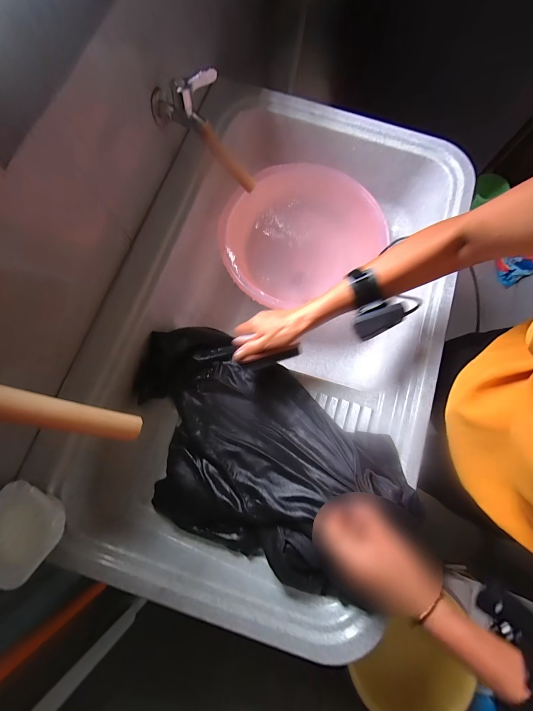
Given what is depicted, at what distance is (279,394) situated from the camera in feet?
1.61

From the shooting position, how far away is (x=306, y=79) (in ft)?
3.98

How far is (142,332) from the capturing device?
496 mm

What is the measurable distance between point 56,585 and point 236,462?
1.296 feet

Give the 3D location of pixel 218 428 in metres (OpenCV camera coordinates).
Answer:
(-0.081, 0.123, 0.466)

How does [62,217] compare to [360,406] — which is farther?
[62,217]

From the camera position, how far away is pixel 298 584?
39.8 cm

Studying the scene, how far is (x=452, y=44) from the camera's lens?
1.11 metres

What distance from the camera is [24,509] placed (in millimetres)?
346

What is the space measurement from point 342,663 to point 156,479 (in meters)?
0.36

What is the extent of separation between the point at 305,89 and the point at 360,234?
116.6cm

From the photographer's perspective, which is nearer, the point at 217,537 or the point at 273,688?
the point at 217,537

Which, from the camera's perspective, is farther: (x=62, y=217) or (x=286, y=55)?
(x=286, y=55)

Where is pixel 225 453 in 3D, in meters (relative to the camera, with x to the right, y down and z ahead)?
(-0.068, 0.161, 0.452)

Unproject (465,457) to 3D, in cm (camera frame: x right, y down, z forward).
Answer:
(25.5, 13.0, 35.1)

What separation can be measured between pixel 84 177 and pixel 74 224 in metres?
0.12

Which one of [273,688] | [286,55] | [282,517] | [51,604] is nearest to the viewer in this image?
[282,517]

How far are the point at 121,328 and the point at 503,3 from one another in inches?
68.23

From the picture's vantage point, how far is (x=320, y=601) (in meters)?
0.40

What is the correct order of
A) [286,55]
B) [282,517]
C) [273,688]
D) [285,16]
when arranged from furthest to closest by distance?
[286,55] > [285,16] > [273,688] > [282,517]

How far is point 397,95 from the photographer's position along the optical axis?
1.34m

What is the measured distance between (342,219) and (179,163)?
35.6 centimetres

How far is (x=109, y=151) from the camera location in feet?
1.89
